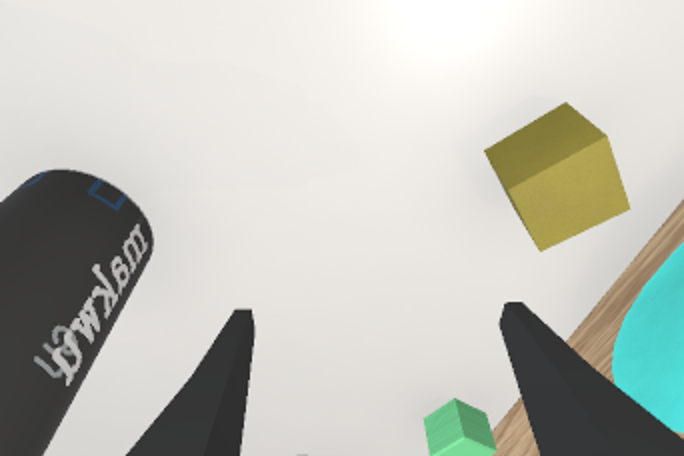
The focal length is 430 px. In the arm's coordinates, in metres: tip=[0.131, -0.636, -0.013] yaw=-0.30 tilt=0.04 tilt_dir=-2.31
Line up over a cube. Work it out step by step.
Cube: at (559, 177)
Where the gripper would land: (363, 170)
Gap right in the picture ~ 0.060 m
Gap up in the picture ~ 0.011 m
Picture right, in the arm's axes = (cos(yaw), sin(yaw)) = (cos(-0.30), sin(-0.30)) = (0.955, -0.296)
Picture up, in the arm's axes = (-sin(yaw), cos(yaw)) = (0.296, 0.955)
Move = gap right * picture right + gap up * picture up = 0.060 * (0.955, -0.296) + 0.011 * (0.296, 0.955) = (0.061, -0.007) m
Goal = tip + move = (0.131, -0.636) + (0.061, -0.007) = (0.192, -0.643) m
Distance to move = sqrt(0.061**2 + (-0.007)**2) = 0.061 m
Lined up to begin with (within 0.02 m)? 0.061 >= 0.02, so no
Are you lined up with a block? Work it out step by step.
Block: at (459, 435)
Where the gripper would land: (363, 170)
Gap right in the picture ~ 0.056 m
Gap up in the picture ~ -0.151 m
Picture right, in the arm's axes = (cos(yaw), sin(yaw)) = (cos(-0.30), sin(-0.30)) = (0.955, -0.296)
Picture up, in the arm's axes = (-sin(yaw), cos(yaw)) = (0.296, 0.955)
Move = gap right * picture right + gap up * picture up = 0.056 * (0.955, -0.296) + (-0.151) * (0.296, 0.955) = (0.009, -0.161) m
Goal = tip + move = (0.131, -0.636) + (0.009, -0.161) = (0.140, -0.797) m
Distance to move = sqrt(0.009**2 + (-0.161)**2) = 0.161 m
Lined up (within 0.02 m)? 0.161 >= 0.02, so no
